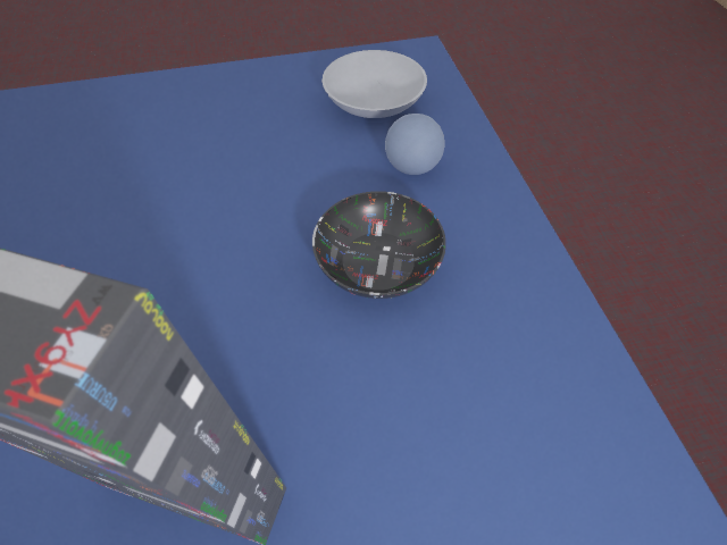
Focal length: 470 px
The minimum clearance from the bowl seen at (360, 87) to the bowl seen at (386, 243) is 12.2 centimeters.
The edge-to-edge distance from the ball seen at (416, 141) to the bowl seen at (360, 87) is 3.2 centimeters.
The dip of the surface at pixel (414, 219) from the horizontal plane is 53°.
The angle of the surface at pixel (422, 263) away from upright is 48°.
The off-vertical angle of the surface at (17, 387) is 90°.
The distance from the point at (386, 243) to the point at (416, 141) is 10.1 centimeters.
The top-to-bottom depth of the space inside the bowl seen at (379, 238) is 3.0 centimeters.
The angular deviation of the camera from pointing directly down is 35°.
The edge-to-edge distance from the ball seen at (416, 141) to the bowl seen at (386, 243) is 4.3 centimeters.
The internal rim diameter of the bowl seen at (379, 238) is 10.9 centimeters.
